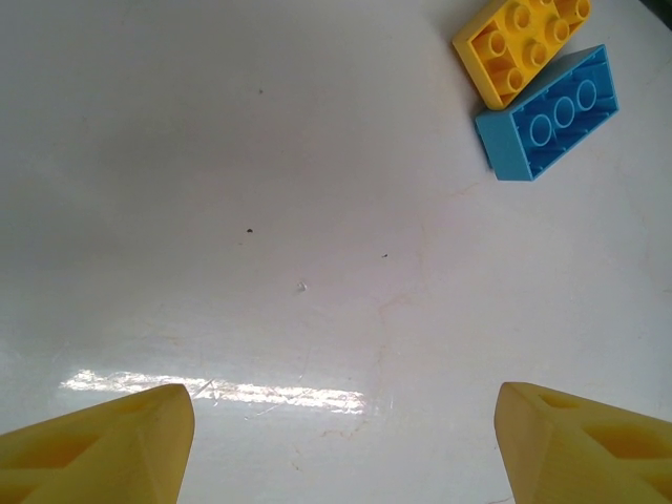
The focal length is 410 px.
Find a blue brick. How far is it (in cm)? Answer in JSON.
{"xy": [548, 113], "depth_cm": 17.4}
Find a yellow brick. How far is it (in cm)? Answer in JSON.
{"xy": [522, 42], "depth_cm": 16.4}
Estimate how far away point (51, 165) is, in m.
0.120
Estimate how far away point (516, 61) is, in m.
0.164
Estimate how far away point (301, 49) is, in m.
0.146
